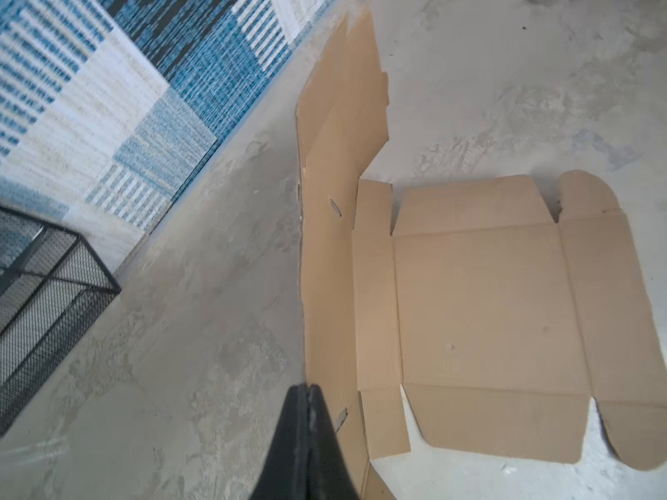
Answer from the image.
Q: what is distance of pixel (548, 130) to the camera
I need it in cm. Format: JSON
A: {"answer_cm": 34.0}
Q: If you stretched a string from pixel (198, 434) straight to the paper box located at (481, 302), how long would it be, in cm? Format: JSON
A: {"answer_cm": 34.3}
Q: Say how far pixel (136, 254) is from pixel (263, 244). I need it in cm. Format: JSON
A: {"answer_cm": 23.5}
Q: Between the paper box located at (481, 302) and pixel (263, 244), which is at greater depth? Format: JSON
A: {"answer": "pixel (263, 244)"}
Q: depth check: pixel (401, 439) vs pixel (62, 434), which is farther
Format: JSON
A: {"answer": "pixel (62, 434)"}
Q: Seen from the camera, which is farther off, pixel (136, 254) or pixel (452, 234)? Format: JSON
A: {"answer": "pixel (136, 254)"}
